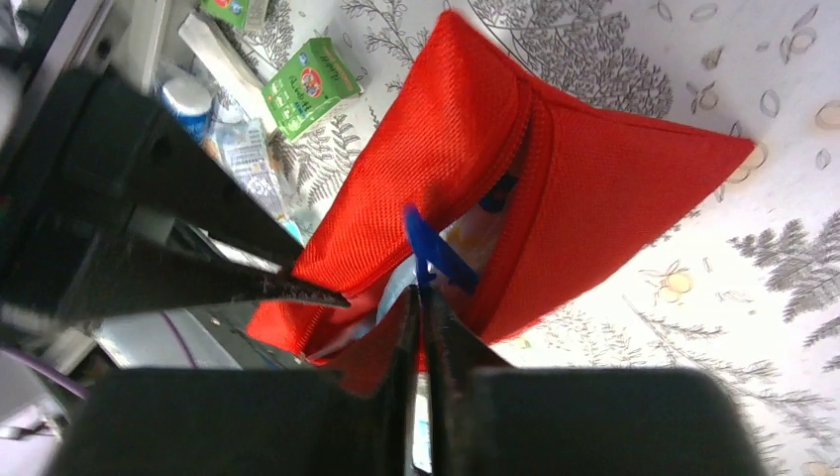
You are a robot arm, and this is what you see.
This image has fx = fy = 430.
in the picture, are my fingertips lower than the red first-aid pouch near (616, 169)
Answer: yes
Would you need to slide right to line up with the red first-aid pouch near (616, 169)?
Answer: yes
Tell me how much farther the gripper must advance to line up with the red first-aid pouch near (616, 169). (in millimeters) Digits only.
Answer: 11
